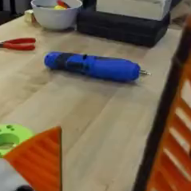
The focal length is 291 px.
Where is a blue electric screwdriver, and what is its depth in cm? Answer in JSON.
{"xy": [94, 65], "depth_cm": 60.5}
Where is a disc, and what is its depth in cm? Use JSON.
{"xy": [2, 140], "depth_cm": 43.6}
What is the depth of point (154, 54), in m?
0.739
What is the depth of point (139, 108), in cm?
53.4
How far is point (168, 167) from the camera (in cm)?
14.1
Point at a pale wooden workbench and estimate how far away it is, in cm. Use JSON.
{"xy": [125, 131], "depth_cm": 47.7}
